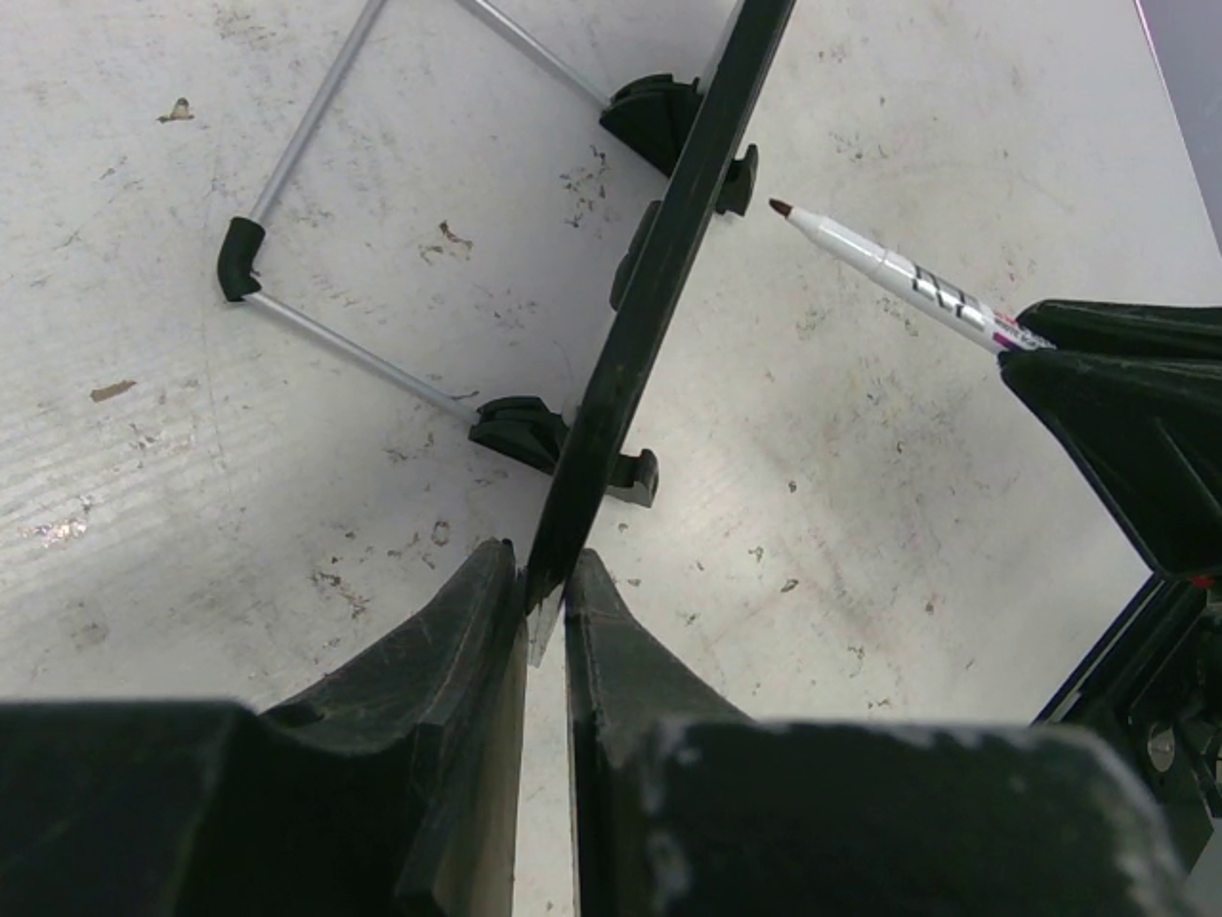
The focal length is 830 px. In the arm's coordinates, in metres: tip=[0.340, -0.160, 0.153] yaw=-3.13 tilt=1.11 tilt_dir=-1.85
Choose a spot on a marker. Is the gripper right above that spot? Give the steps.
Marker: pixel (988, 325)
Where the gripper would land: (340, 570)
Offset right in the picture ≈ 0.142 m
Offset up in the picture ≈ 0.069 m
Picture right, in the arm's axes = (cos(yaw), sin(yaw)) = (cos(-3.13), sin(-3.13)) = (-1.000, -0.012)
Picture up, in the arm's axes = (-sin(yaw), cos(yaw)) = (0.012, -1.000)
Move = offset right × picture right + offset up × picture up = 0.142 × (-1.000, -0.012) + 0.069 × (0.012, -1.000) = (-0.141, -0.071) m
Target = tip + move = (0.340, -0.160) + (-0.141, -0.071) = (0.199, -0.231) m
Length of the move = √((-0.141)² + (-0.071)²) = 0.158 m
Lined up (within 0.02 m)? 0.158 ≥ 0.02, so no
